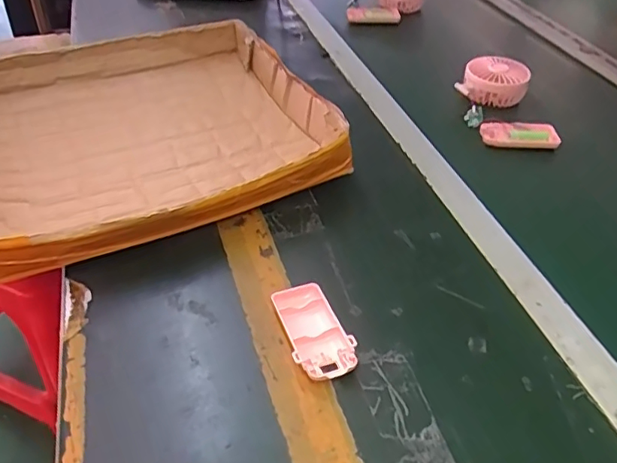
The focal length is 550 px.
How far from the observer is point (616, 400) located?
42.9 cm

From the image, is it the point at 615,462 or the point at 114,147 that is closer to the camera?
the point at 615,462

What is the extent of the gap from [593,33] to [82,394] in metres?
1.554

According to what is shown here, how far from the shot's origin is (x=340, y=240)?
567 mm

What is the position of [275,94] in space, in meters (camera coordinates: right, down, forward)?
(-0.045, -0.186, 0.747)

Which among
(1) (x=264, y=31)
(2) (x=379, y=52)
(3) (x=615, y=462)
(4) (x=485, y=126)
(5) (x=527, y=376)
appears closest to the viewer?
(3) (x=615, y=462)

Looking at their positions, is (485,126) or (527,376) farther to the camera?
(485,126)

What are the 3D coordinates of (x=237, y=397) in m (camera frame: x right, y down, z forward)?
(-0.054, 0.127, 0.424)

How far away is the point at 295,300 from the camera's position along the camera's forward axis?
0.487m

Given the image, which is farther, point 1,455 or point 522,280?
point 1,455

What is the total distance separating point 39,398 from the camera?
1018 mm

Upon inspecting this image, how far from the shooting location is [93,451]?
385 mm

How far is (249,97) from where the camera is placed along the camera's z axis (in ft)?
2.462

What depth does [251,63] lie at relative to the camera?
0.759 m

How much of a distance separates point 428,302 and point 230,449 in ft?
0.719

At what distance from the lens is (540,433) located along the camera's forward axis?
0.415 m

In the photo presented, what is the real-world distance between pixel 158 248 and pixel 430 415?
29.4 cm

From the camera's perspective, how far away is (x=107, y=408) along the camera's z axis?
40.9cm

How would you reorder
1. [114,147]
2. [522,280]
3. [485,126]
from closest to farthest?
[522,280]
[114,147]
[485,126]

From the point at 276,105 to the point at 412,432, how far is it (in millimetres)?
478

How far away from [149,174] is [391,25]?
59.0 centimetres

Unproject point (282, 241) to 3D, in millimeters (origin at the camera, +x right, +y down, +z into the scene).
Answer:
(-27, 10, 555)

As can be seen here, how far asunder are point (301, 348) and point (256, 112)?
37.8 cm
